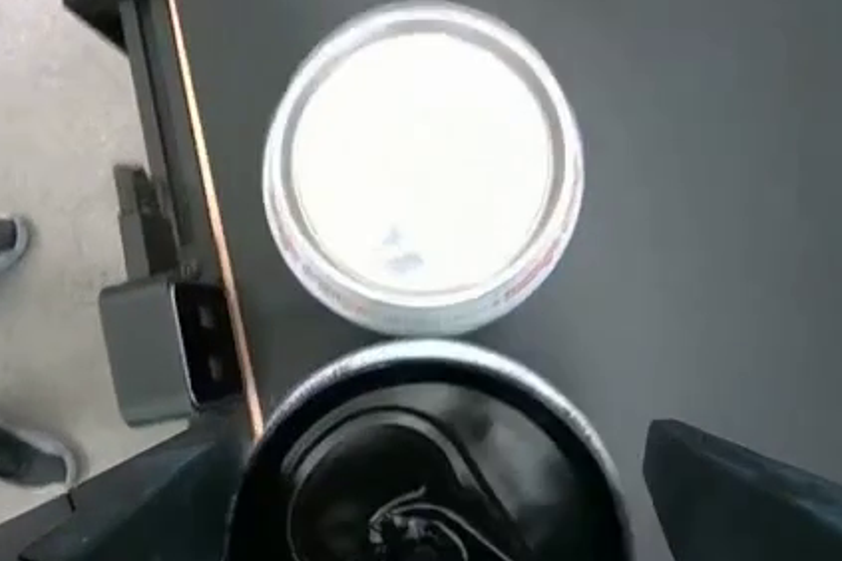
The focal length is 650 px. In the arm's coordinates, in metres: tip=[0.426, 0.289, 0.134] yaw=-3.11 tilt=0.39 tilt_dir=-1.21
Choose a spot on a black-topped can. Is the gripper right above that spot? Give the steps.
Black-topped can: at (422, 532)
Where the gripper would land: (446, 434)
Error right in the image: about -0.002 m
Error up in the image: about -0.009 m
Image right, in the arm's axes = (cos(yaw), sin(yaw)) = (cos(-3.11), sin(-3.11)) = (-1.000, -0.032)
Image up, in the arm's axes = (-sin(yaw), cos(yaw)) = (0.032, -1.000)
Move = error right * image right + error up * image up = -0.002 * (-1.000, -0.032) + (-0.009) * (0.032, -1.000) = (0.002, 0.009) m
New position = tip + move = (0.426, 0.289) + (0.002, 0.009) = (0.428, 0.298) m
Length of the move = sqrt(0.002^2 + 0.009^2) = 0.009 m
Lined up (within 0.02 m)? 0.009 < 0.02, so yes
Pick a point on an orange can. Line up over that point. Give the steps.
Orange can: at (422, 174)
Where the gripper would land: (446, 434)
Error right in the image: about -0.005 m
Error up in the image: about 0.048 m
Image right, in the arm's axes = (cos(yaw), sin(yaw)) = (cos(-3.11), sin(-3.11)) = (-1.000, -0.032)
Image up, in the arm's axes = (-sin(yaw), cos(yaw)) = (0.032, -1.000)
Move = error right * image right + error up * image up = -0.005 * (-1.000, -0.032) + 0.048 * (0.032, -1.000) = (0.007, -0.048) m
New position = tip + move = (0.426, 0.289) + (0.007, -0.048) = (0.433, 0.241) m
Length of the move = sqrt(0.007^2 + (-0.048)^2) = 0.049 m
Lined up before moving (within 0.02 m)? 0.049 >= 0.02, so no
